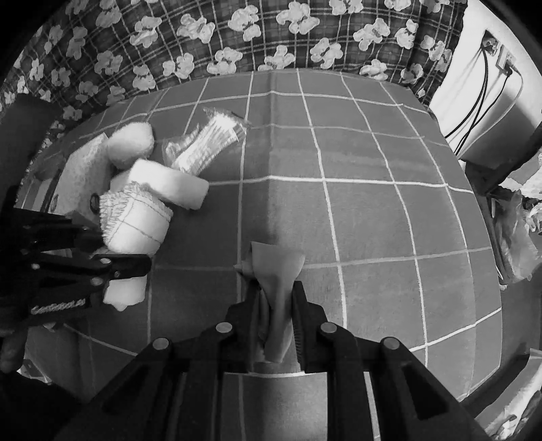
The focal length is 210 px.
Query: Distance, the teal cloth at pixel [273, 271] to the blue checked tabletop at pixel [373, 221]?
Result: Around 137 millimetres.
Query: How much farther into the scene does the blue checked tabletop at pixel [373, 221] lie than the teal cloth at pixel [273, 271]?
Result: Depth difference is 85 millimetres.
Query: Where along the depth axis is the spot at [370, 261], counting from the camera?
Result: It's 179 millimetres away.
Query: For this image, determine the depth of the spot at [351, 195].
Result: Roughly 207 millimetres from the viewpoint.
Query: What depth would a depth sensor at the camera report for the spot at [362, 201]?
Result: The camera is 204 millimetres from the spot at [362, 201].
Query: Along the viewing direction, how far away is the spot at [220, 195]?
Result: Estimated at 210 millimetres.
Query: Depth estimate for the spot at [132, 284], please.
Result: The spot at [132, 284] sits about 135 millimetres away.
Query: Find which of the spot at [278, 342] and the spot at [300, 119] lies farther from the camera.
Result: The farther one is the spot at [300, 119].
